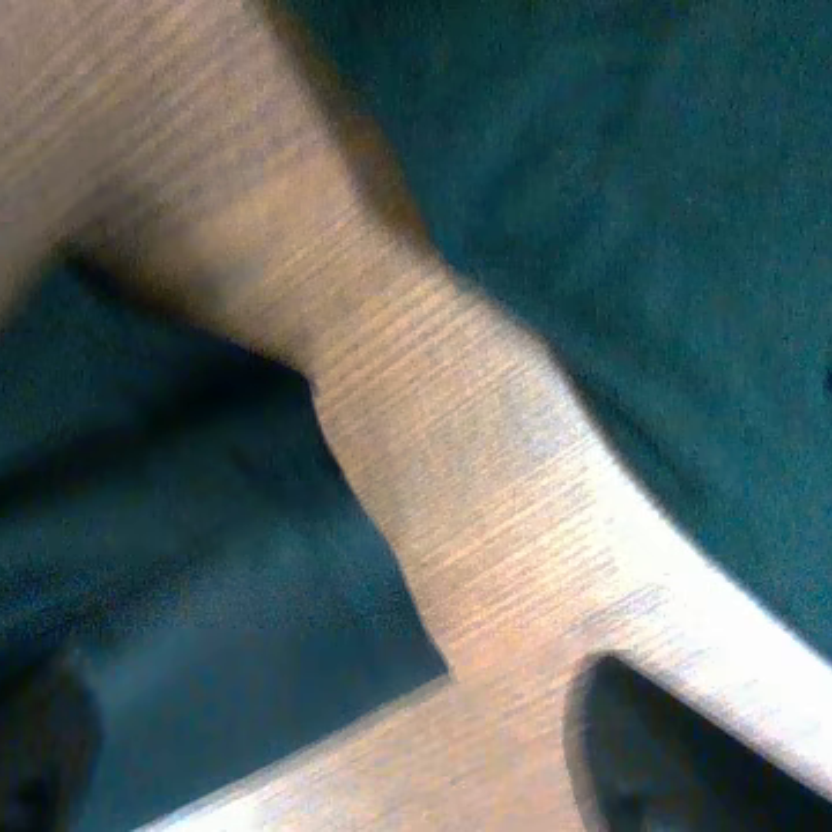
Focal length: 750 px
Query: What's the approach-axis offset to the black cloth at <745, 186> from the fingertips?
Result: ~5.0 cm.
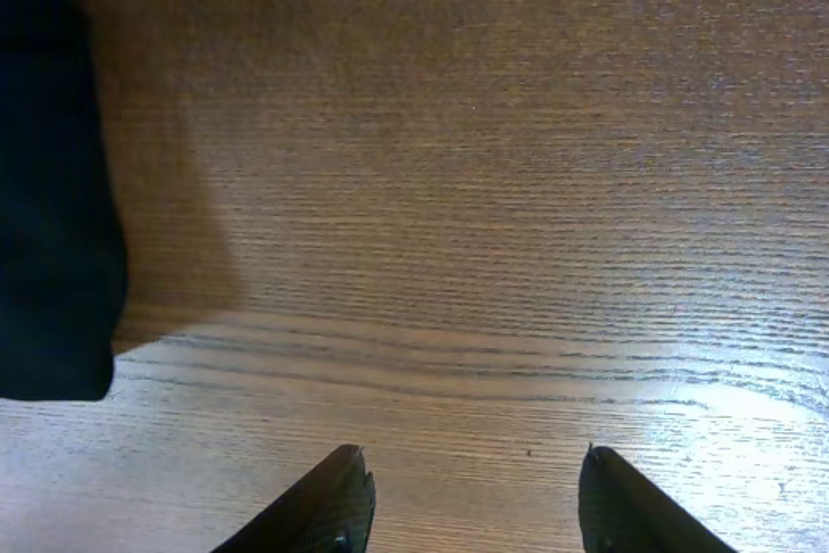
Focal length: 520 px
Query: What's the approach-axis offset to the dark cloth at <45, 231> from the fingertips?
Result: ~9.2 cm.
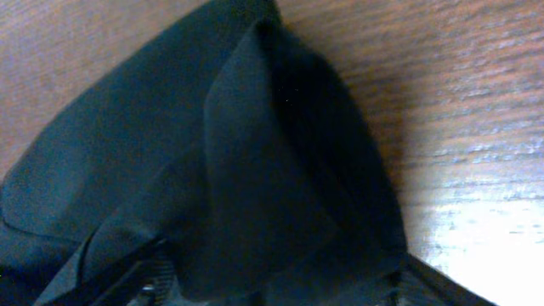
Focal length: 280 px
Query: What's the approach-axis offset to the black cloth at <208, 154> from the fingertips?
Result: ~1.8 cm.
